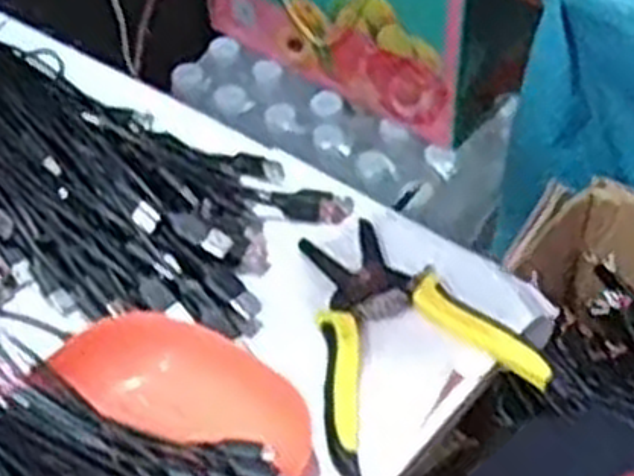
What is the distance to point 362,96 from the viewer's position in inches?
46.16

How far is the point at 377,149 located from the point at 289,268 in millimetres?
553

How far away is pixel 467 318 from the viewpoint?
1.939 ft

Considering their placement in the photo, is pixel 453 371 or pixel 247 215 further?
pixel 247 215

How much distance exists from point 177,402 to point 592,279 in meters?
0.430

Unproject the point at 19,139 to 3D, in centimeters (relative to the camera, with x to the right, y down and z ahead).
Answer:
(-16.0, -5.3, 63.7)

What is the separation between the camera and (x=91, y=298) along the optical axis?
23.88 inches

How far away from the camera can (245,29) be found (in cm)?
122.2

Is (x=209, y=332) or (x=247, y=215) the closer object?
(x=209, y=332)

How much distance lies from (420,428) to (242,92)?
28.27 inches

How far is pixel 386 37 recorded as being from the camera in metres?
1.086

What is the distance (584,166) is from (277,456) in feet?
1.468

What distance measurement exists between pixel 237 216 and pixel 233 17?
2.010ft

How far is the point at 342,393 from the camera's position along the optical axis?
1.834 ft

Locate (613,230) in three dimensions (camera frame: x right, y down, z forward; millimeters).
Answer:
(219, -6, 844)

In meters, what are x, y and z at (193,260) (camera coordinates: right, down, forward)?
(-0.063, 0.012, 0.603)

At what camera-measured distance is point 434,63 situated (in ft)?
3.526

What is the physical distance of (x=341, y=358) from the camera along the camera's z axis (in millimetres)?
573

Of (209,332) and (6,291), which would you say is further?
(6,291)

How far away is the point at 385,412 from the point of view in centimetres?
55.2

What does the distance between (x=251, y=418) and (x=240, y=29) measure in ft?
2.446
